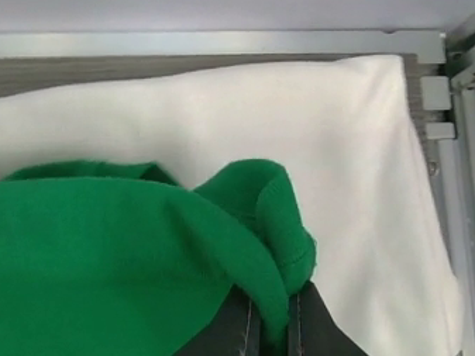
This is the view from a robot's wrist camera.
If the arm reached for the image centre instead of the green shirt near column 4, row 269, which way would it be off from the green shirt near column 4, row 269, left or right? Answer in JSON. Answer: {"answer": "right"}
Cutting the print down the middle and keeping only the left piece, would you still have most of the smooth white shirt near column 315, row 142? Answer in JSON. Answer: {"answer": "no"}
